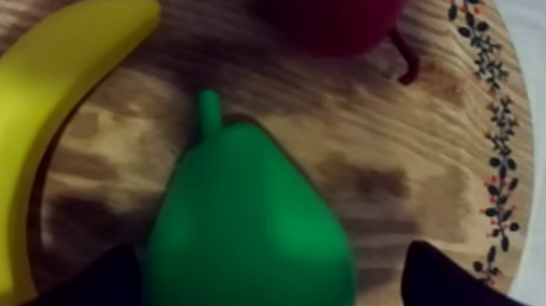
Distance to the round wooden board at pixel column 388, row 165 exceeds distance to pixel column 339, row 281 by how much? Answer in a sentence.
The round wooden board at pixel column 388, row 165 is farther by 0.057 m.
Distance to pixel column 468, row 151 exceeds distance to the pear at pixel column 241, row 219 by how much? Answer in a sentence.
Pixel column 468, row 151 is farther by 0.066 m.
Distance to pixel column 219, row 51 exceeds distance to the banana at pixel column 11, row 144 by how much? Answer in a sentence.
Pixel column 219, row 51 is farther by 0.045 m.
